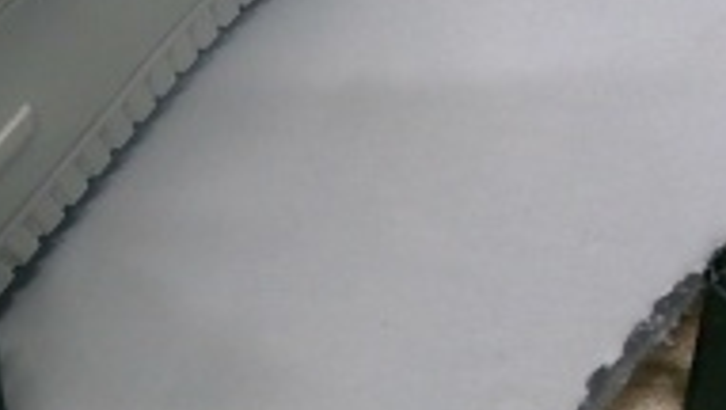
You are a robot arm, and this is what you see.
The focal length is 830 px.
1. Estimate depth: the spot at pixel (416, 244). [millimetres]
103 millimetres.
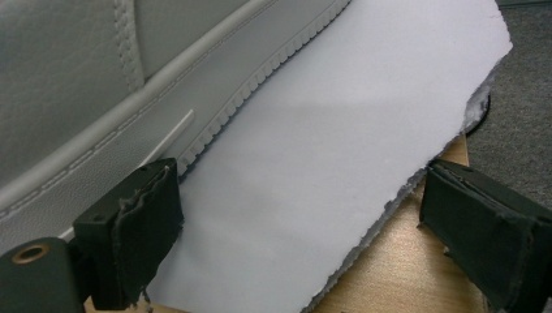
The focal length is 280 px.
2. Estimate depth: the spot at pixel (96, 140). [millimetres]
76 millimetres.
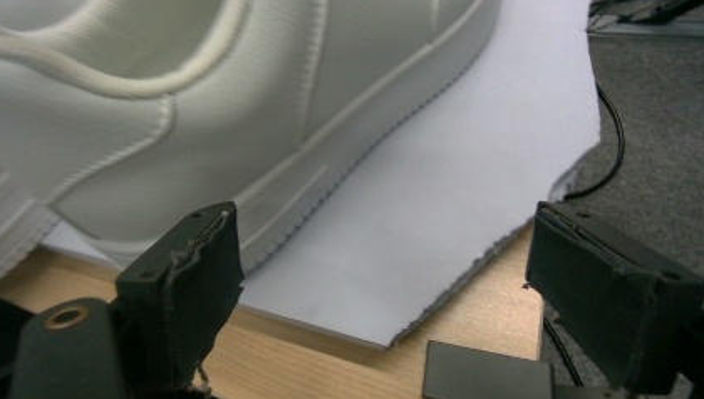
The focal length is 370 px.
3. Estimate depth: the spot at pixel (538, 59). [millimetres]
193 millimetres.
